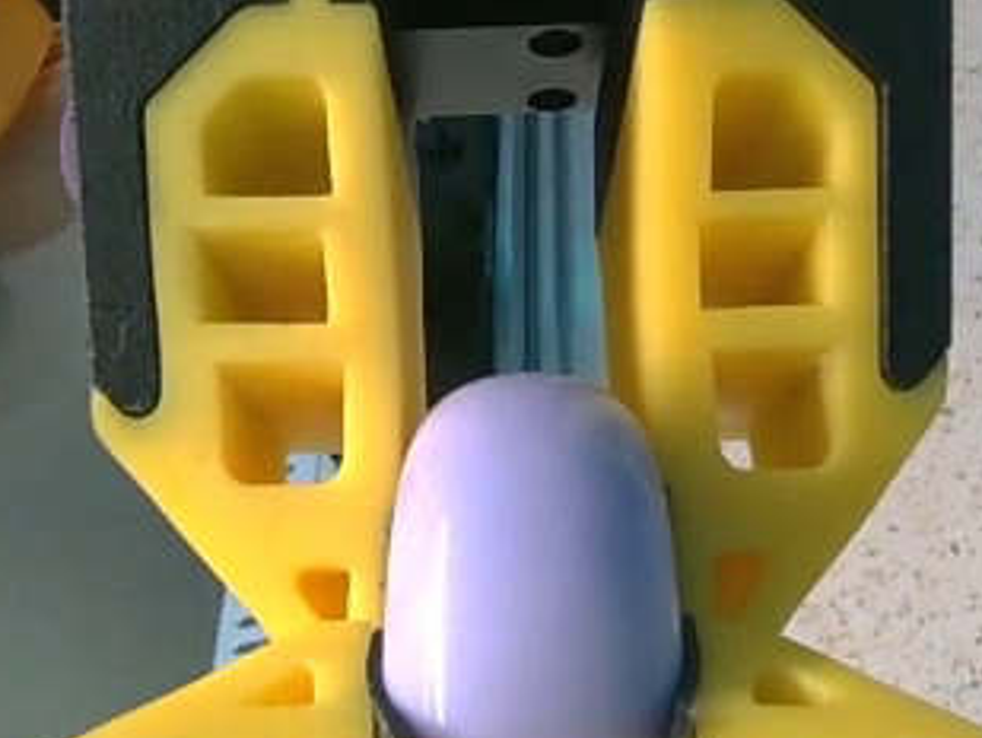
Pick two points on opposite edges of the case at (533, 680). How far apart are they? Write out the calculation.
Actual size ≈ 1.9 cm
Edge pixels: (379, 680), (681, 680)
Apparent size = 681 - 379 = 302 px
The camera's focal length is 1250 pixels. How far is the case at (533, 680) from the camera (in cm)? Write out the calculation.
Depth = focal length · actual size / apparent size = 1250 · 1.9 / 302 = 7.9 cm
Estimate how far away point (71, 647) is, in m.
0.525
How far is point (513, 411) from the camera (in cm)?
8.8
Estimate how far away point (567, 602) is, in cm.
7.8
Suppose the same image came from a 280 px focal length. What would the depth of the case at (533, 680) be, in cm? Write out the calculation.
Depth = focal length · actual size / apparent size = 280 · 1.9 / 302 = 1.8 cm
